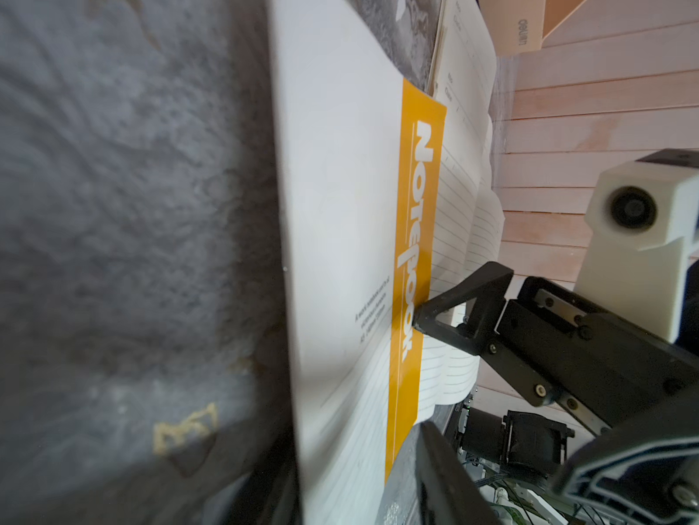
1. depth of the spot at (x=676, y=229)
12 centimeters
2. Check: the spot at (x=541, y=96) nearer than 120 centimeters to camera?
yes
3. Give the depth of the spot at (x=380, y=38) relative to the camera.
10 centimeters
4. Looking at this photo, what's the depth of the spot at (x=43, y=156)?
4 centimeters
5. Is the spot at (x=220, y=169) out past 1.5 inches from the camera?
yes
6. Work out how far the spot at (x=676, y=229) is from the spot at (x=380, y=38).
14 centimeters
